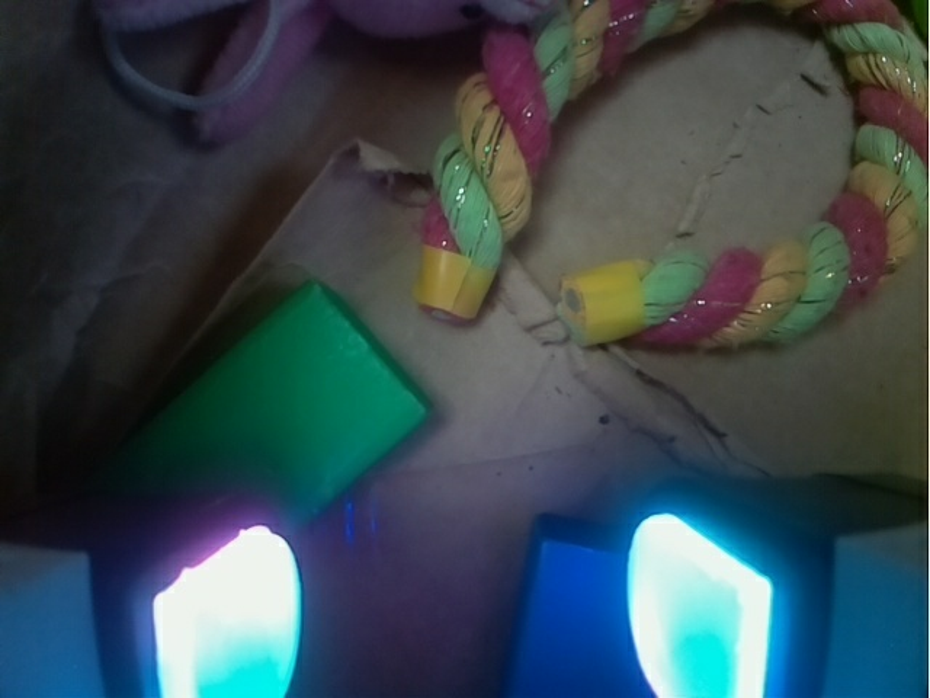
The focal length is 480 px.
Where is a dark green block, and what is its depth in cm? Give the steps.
Position in the image: (308, 400)
Opposite edges: (205, 373), (323, 507)
Size in pixels = √((323 - 205)² + (507 - 373)²) = 179 px
Real size ≈ 3.2 cm
Distance = focal length × real size / size in pixels = 480 × 3.2 / 179 = 8.6 cm
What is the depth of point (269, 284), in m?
0.093
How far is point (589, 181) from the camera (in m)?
0.100
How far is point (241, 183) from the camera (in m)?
0.090
